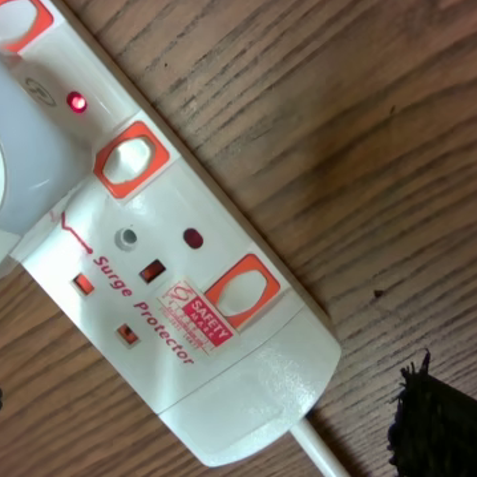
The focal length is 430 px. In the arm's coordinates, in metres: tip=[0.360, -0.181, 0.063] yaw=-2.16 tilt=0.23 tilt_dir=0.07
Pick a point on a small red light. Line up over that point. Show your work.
Small red light: pixel (79, 104)
Where the gripper would land: (214, 310)
Offset right in the picture ~ -0.043 m
Offset up in the picture ~ 0.064 m
Picture right, in the arm's axes = (cos(yaw), sin(yaw)) = (cos(-2.16), sin(-2.16)) = (-0.556, -0.831)
Picture up, in the arm's axes = (-sin(yaw), cos(yaw)) = (0.831, -0.556)
Move = offset right * picture right + offset up * picture up = -0.043 * (-0.556, -0.831) + 0.064 * (0.831, -0.556) = (0.077, 0.000) m
Target = tip + move = (0.360, -0.181) + (0.077, 0.000) = (0.437, -0.181) m
Distance to move = sqrt(0.077**2 + 0.000**2) = 0.077 m
Lined up already (within 0.02 m)? 0.077 >= 0.02, so no
